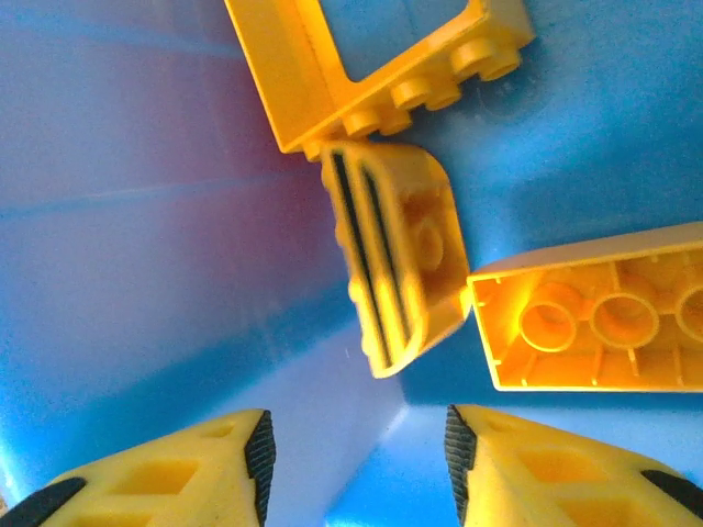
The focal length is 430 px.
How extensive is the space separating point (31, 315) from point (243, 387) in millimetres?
48

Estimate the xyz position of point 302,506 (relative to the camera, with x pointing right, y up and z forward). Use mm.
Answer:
(-14, -65, 114)

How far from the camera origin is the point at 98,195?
3.42 inches

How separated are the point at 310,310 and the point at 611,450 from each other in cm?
8.2

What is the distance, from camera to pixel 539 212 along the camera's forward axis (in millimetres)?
115

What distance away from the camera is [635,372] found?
0.302ft

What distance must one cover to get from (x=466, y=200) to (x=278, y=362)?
0.071m

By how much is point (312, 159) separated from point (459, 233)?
0.154ft

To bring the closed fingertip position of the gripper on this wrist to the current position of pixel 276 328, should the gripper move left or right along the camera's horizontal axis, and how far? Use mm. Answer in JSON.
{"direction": "left", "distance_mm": 22}

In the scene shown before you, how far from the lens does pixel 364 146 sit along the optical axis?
0.353 ft

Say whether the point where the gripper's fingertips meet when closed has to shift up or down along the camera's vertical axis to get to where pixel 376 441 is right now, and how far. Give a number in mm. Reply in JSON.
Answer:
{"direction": "down", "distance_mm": 24}

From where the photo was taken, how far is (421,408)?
0.154 meters

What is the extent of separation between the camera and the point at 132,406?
0.279 feet

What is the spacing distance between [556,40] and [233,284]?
100 millimetres

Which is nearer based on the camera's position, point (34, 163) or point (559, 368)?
point (34, 163)

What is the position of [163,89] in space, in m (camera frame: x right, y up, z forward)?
(-0.046, 0.042, 0.103)

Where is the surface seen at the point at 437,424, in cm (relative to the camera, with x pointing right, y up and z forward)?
(2.9, -5.5, 14.7)

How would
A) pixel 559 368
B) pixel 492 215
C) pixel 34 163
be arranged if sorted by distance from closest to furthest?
pixel 34 163 < pixel 559 368 < pixel 492 215

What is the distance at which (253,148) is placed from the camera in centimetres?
12.1

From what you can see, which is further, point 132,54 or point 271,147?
point 271,147

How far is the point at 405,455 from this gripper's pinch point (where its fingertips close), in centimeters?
5.6

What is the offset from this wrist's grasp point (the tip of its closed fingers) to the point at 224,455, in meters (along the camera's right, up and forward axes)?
(-0.022, 0.004, -0.024)

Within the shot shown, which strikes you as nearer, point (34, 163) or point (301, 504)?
point (34, 163)

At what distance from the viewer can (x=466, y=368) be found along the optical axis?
14.1 centimetres

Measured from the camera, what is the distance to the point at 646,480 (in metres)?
0.060

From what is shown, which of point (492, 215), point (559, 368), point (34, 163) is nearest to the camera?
point (34, 163)

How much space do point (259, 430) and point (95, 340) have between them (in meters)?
0.036
